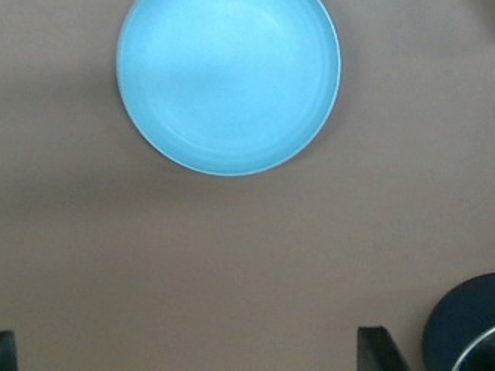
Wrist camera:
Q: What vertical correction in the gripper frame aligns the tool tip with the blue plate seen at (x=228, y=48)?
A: Up: 0.088 m.
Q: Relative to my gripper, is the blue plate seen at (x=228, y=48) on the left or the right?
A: Right.
